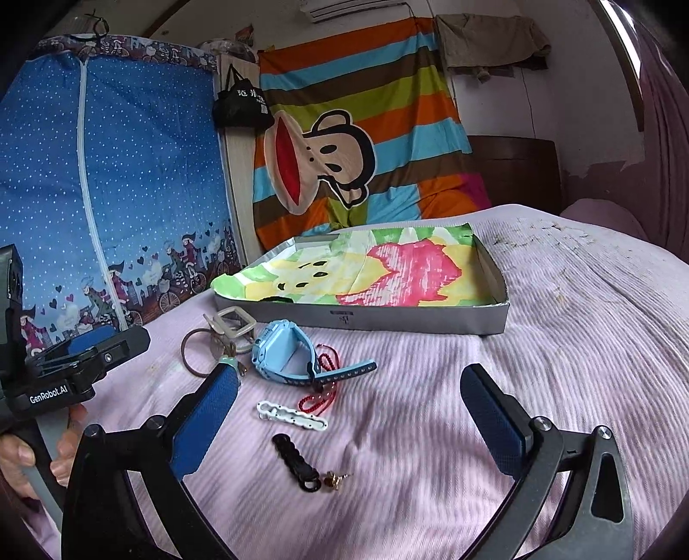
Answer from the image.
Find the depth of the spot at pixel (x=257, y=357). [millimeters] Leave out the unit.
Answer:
218
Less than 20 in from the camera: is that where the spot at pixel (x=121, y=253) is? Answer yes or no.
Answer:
No.
